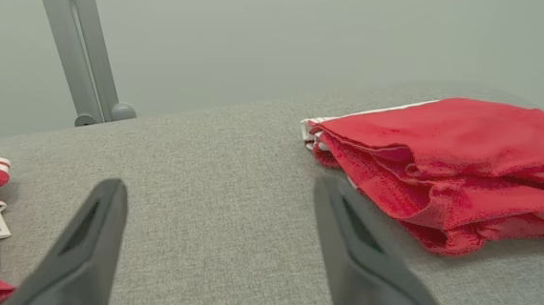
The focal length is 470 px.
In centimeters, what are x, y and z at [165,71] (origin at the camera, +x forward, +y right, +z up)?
(75.4, -17.4, 13.4)

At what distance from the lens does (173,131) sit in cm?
40.8

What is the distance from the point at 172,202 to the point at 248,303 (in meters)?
0.099

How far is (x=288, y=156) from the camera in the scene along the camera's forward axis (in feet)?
1.169

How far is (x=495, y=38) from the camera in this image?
33.29 inches

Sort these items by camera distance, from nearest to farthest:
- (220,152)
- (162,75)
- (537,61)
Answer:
(220,152), (162,75), (537,61)

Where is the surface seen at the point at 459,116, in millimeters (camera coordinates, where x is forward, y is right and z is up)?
(326, 120, 23)

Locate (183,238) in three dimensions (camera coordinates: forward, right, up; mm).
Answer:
(276, -53, -52)

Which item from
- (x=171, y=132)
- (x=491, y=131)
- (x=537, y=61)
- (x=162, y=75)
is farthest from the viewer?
(x=537, y=61)

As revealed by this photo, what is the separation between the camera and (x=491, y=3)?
2.663 feet

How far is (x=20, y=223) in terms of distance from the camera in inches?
11.39

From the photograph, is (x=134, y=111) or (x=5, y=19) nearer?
(x=5, y=19)

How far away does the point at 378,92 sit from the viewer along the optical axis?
48.3 centimetres

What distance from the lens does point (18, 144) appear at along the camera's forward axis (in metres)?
0.410

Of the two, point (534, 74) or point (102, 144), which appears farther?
point (534, 74)

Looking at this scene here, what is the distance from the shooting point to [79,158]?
0.368m

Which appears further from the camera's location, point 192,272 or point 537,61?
point 537,61

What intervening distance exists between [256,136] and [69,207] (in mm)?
160

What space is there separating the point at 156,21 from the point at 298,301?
581 millimetres

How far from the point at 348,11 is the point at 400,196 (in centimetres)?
56.6

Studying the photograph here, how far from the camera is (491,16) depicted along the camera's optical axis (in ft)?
2.696

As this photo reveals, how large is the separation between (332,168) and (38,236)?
0.665 feet

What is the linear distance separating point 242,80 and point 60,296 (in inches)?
28.74
